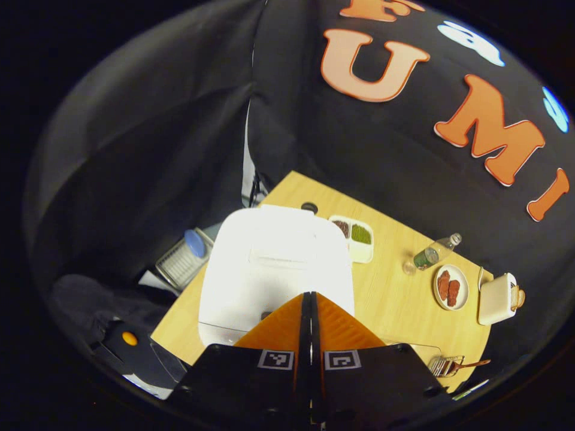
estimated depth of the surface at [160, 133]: 453 millimetres
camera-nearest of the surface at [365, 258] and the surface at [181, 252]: the surface at [365, 258]
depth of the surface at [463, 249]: 537 millimetres
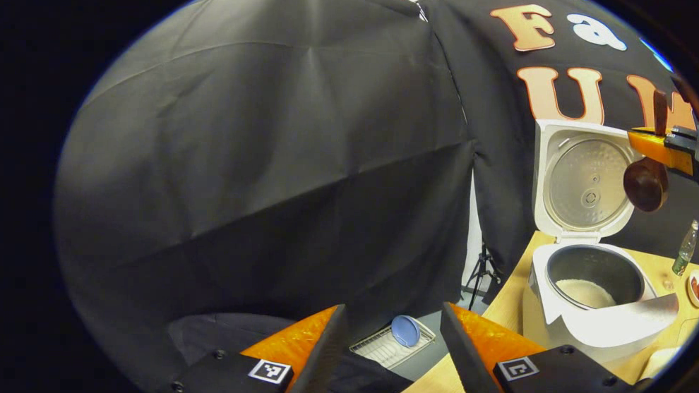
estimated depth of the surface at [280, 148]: 446 millimetres
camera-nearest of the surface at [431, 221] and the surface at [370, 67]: the surface at [370, 67]
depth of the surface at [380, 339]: 945 millimetres
